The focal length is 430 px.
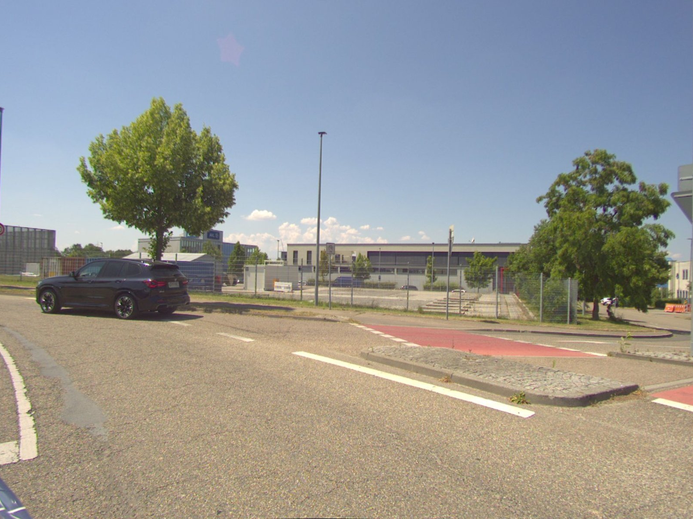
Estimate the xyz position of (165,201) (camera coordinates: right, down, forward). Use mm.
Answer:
(-6658, -2064, 15488)

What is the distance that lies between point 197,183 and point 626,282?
2289 cm

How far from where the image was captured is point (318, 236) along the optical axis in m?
18.9

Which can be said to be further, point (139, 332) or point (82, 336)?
point (139, 332)

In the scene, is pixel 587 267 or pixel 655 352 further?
pixel 587 267

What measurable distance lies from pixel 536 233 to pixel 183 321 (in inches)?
1361

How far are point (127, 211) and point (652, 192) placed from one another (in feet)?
78.9

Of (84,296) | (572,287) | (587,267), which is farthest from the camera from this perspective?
(587,267)

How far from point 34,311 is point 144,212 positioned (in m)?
5.43

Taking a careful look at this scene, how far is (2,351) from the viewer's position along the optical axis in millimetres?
7203

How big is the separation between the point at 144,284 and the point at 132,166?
18.1ft

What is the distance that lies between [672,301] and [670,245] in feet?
213

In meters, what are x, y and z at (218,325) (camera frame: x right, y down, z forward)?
(-3.36, 1.69, 11.14)

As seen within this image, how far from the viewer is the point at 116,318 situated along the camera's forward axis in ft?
39.3

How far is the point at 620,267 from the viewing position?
22.0m

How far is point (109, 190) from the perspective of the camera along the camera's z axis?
15.7 metres

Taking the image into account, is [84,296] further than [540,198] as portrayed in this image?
No

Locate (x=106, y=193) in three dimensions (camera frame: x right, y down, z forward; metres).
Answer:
(-8.92, -2.38, 15.60)

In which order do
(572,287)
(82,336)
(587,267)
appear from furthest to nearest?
(587,267), (572,287), (82,336)

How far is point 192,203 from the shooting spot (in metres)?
15.8

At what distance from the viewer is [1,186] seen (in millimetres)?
18960

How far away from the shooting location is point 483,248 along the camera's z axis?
7789 cm

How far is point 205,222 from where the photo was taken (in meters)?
14.9
